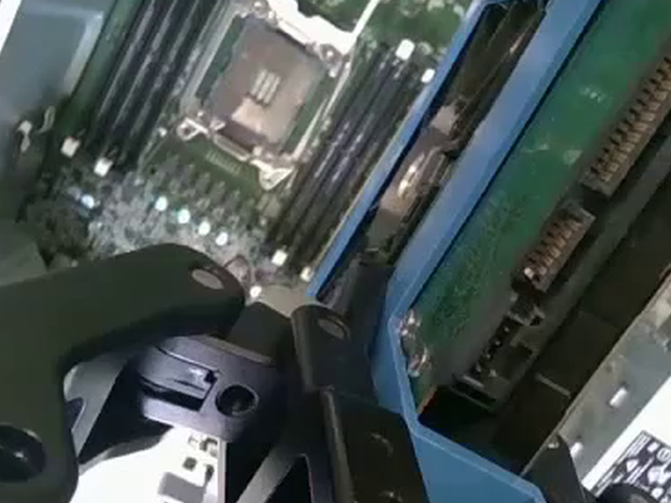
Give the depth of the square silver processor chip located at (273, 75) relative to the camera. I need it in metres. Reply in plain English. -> The square silver processor chip located at (273, 75) lies at roughly 0.423 metres from the camera.
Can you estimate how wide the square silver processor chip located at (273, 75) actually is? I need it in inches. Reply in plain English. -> The true width of the square silver processor chip located at (273, 75) is 1.9 inches.
